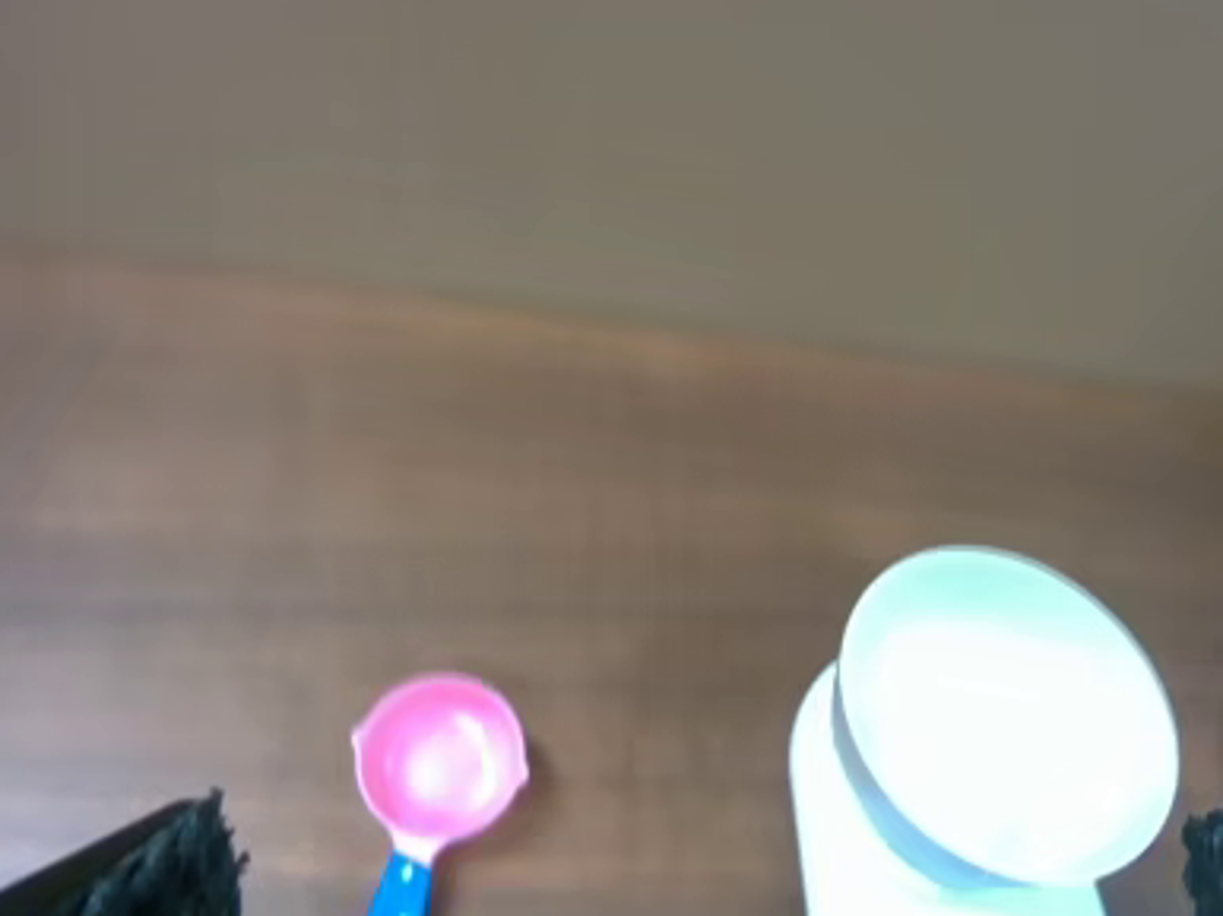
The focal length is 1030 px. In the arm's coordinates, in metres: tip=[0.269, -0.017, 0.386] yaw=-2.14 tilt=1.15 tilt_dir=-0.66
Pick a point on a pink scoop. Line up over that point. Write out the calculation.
Pink scoop: at (441, 768)
Where the gripper would land: below the picture
Error right in the picture ≈ -0.061 m
Error up in the picture ≈ 0.178 m
Picture right, in the arm's axes = (cos(yaw), sin(yaw)) = (cos(-2.14), sin(-2.14)) = (-0.539, -0.842)
Picture up, in the arm's axes = (-sin(yaw), cos(yaw)) = (0.842, -0.539)
Move = error right × picture right + error up × picture up = -0.061 × (-0.539, -0.842) + 0.178 × (0.842, -0.539) = (0.183, -0.045) m
New position = tip + move = (0.269, -0.017) + (0.183, -0.045) = (0.452, -0.062) m
Distance to move = √(0.183² + (-0.045)²) = 0.188 m
Lined up before the move (within 0.02 m)? 0.188 ≥ 0.02, so no
